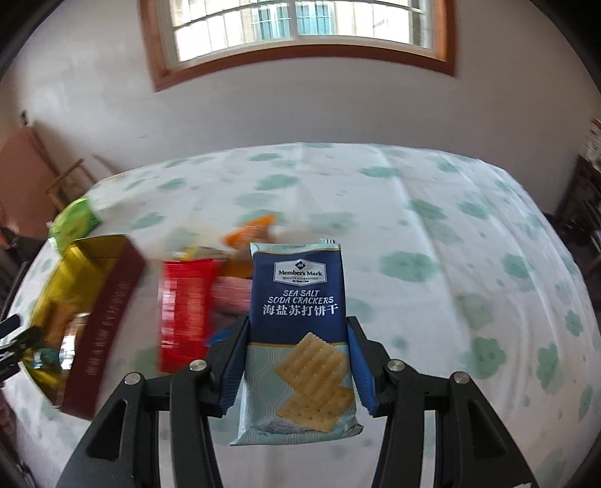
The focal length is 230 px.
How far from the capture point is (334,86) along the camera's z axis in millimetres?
826

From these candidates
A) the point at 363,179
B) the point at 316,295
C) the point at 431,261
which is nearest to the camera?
the point at 316,295

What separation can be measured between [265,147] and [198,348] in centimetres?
44.7

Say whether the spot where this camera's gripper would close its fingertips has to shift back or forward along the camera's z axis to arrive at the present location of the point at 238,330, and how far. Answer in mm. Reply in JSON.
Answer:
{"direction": "back", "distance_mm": 30}

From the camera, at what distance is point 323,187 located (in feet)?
1.123

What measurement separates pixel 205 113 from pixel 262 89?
1.070 ft

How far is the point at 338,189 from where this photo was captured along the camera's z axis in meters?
0.336

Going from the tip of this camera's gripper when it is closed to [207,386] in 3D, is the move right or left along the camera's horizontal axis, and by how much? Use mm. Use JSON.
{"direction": "left", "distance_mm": 32}

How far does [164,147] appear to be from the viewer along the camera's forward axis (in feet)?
3.578

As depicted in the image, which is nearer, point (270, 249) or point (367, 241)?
point (270, 249)

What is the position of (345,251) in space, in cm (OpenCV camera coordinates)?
(5.4, -0.8, 25.2)

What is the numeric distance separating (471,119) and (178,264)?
140.5cm

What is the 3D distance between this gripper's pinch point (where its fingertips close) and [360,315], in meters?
0.093

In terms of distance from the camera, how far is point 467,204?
301 mm

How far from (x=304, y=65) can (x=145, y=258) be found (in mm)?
1021

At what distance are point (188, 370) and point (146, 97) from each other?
4.784ft

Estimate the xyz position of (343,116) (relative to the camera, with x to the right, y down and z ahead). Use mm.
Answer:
(223, -681, 932)

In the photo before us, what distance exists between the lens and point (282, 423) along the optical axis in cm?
8.0

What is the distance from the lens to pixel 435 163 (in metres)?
0.395

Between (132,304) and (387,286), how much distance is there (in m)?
0.290

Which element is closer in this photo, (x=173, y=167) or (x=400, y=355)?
(x=400, y=355)

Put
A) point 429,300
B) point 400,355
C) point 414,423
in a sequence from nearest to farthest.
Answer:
1. point 414,423
2. point 400,355
3. point 429,300

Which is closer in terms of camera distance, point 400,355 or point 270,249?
point 270,249

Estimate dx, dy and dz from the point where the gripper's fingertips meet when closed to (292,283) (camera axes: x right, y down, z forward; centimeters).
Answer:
(-0.3, -2.3, -0.5)

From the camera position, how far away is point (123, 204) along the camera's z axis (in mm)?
395

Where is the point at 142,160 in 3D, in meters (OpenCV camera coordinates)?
(-0.999, -0.641, 1.152)

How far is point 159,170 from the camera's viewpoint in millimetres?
477
